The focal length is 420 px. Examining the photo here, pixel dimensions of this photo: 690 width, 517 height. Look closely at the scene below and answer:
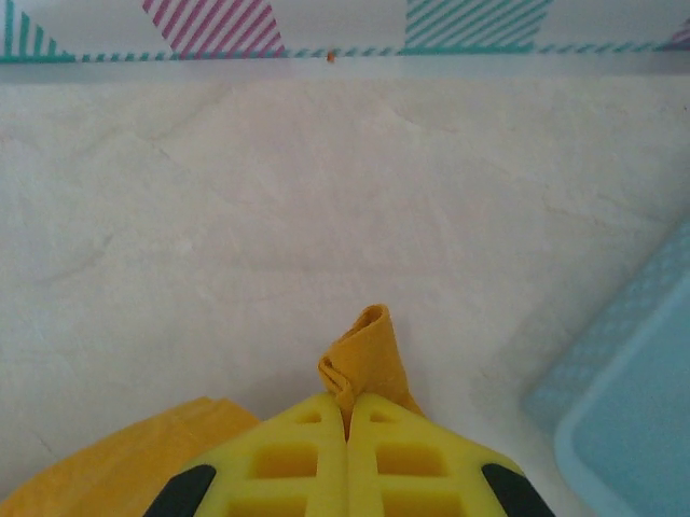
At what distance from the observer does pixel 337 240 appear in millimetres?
270

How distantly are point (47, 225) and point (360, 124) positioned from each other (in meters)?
0.228

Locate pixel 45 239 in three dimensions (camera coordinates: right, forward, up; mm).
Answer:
(-205, 292, 14)

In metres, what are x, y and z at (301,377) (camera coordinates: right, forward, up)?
(-0.023, 0.257, -0.071)

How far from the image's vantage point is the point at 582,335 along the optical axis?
0.777 feet

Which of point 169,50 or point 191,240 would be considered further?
point 169,50

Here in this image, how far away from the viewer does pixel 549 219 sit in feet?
0.849

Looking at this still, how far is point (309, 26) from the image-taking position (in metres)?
0.287

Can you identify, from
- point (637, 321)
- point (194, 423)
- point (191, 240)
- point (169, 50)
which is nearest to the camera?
point (637, 321)

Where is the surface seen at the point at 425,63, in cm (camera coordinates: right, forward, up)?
(5.9, 29.4, 13.7)

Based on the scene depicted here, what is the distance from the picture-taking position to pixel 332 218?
10.75 inches

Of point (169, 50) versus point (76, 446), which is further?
point (169, 50)

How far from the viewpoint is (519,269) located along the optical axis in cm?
25.5

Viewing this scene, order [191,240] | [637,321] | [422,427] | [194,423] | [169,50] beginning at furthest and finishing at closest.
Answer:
[169,50] → [191,240] → [194,423] → [637,321] → [422,427]

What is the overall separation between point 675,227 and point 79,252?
379 mm

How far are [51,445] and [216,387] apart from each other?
4.45 inches

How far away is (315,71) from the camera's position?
29.8cm

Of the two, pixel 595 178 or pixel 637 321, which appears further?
pixel 595 178

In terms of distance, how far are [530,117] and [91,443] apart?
0.348 meters

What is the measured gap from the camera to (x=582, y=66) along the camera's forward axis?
279 millimetres

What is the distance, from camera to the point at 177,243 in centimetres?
28.1

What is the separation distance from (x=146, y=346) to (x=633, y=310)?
0.273 meters
